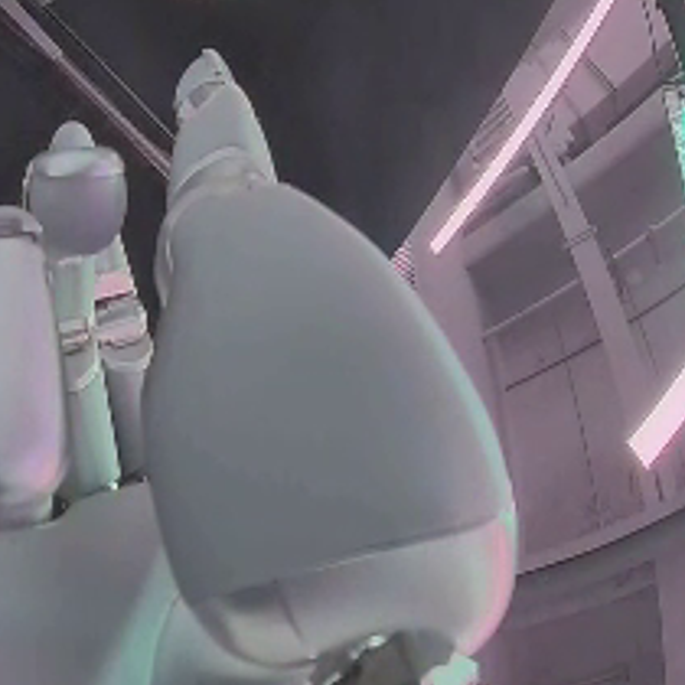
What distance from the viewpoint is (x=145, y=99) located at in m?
0.885

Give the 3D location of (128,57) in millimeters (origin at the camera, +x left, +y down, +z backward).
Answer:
(484, -535, -844)

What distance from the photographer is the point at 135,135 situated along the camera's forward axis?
2.776 feet

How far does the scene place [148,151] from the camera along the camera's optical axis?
2.867 feet

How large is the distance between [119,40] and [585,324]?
2.998 m

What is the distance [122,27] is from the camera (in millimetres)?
821

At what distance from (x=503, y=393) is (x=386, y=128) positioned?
212.3 centimetres

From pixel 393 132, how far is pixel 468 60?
0.313 meters

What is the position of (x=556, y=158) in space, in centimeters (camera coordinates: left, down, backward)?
(-146.6, -87.5, -273.6)

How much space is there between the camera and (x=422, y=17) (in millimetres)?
1149

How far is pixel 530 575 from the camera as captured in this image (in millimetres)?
2043

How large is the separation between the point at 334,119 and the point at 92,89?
69.4 cm

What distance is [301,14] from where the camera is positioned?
3.363 ft

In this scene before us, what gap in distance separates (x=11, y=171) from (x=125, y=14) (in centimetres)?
44.8

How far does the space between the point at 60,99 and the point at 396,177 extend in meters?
1.021

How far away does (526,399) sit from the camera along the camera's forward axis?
2.954m

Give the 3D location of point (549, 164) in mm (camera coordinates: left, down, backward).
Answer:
(-1399, -835, -2714)

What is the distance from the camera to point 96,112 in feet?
2.539
